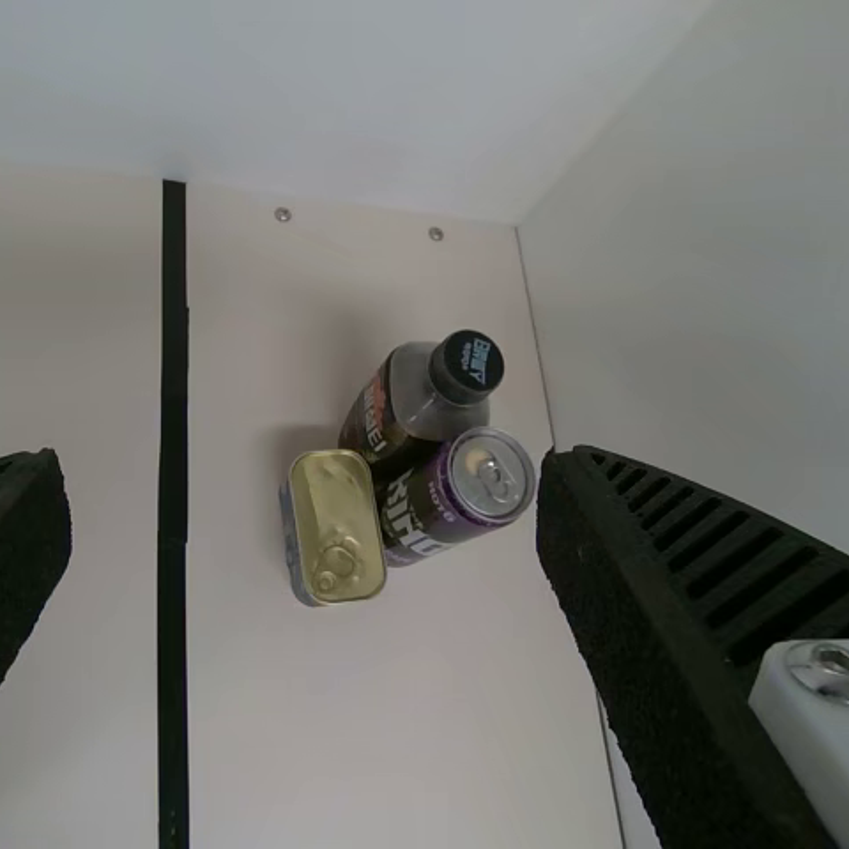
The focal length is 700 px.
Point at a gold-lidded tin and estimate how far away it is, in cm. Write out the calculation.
Position in the image: (329, 526)
Edges: (323, 452), (340, 601)
Span in the image = sqrt((340 - 323)^2 + (601 - 452)^2) = 150 px
Actual span ≈ 9.7 cm
Distance = focal length * actual span / span in the image = 700 * 9.7 / 150 = 45.3 cm
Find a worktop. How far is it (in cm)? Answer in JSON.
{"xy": [370, 708], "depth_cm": 46.5}
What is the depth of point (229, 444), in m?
0.498
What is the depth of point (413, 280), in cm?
59.8
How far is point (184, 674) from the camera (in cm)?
43.7
